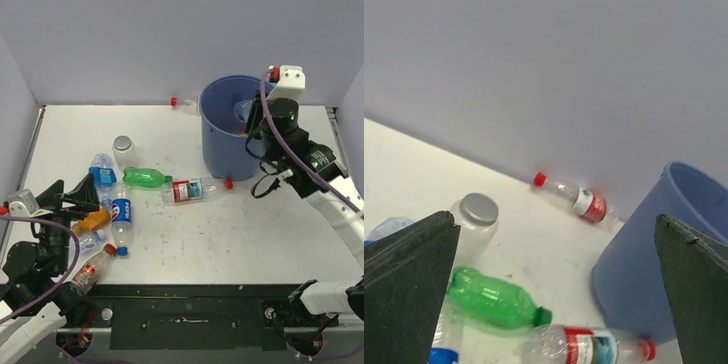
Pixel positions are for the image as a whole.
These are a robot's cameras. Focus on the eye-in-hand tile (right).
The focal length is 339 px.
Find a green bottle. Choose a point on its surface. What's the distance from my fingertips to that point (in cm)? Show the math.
Where the fingertips would meet: at (553, 219), depth ≈ 14.9 cm
Green bottle: at (489, 301), depth ≈ 45.6 cm
Ahead = object depth - fingertip depth = 45.6 - 14.9 = 30.7 cm
Right of the fingertips ≈ -9.8 cm
Down from the fingertips ≈ 14.6 cm
Total distance = sqrt(ahead^2 + right^2 + down^2) = sqrt(30.7^2 + (-9.8)^2 + 14.6^2) = 35.4 cm
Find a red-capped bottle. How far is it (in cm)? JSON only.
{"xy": [576, 196], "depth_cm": 80.0}
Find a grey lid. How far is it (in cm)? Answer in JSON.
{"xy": [474, 219], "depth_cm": 44.6}
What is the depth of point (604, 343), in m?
0.484
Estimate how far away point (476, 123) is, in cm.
70.9
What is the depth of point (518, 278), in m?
0.575
